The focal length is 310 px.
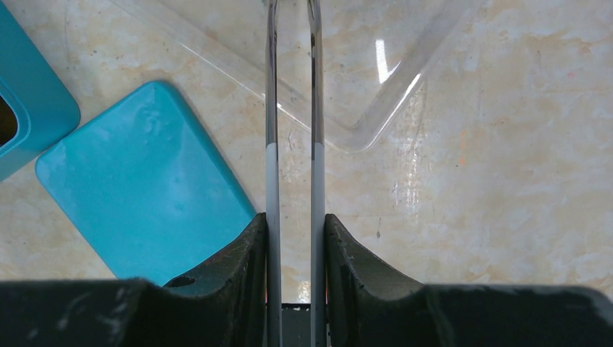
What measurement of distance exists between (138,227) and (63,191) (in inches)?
3.42

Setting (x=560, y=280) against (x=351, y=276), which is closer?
(x=351, y=276)

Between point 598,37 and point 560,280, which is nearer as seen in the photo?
point 598,37

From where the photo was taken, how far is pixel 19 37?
0.912 ft

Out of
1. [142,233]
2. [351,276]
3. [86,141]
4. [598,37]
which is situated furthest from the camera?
[142,233]

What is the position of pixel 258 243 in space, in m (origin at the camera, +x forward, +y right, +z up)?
(0.105, -0.016, -0.023)

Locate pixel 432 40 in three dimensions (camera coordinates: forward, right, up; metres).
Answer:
(0.255, 0.103, 0.111)

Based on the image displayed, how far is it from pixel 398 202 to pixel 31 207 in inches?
15.78

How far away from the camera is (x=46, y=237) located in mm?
358

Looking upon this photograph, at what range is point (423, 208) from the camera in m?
0.30

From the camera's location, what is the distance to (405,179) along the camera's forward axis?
29.3 cm

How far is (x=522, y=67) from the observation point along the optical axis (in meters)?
0.25

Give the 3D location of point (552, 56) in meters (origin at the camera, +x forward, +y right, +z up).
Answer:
(0.249, 0.198, 0.097)

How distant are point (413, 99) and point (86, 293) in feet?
0.91

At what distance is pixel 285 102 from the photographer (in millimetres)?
283

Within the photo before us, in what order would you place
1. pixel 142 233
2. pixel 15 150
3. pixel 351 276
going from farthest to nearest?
pixel 142 233
pixel 15 150
pixel 351 276

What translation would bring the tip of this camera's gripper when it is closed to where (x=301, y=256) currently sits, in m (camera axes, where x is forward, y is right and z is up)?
(0.182, -0.002, -0.066)

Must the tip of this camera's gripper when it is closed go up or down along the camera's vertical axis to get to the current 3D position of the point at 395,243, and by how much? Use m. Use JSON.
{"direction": "down", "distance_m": 0.048}

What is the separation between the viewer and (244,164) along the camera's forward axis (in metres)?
0.30

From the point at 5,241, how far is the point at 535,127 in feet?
1.89

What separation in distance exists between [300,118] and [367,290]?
23.6 cm

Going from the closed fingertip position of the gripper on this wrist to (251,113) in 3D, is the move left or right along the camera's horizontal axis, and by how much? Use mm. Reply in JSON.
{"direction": "left", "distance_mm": 48}

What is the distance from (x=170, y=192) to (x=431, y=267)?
0.899 ft

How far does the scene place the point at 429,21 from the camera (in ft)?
0.82

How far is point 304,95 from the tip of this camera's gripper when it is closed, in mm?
160

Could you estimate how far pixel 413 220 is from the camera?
30.5 centimetres

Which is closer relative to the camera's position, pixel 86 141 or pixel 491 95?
pixel 491 95
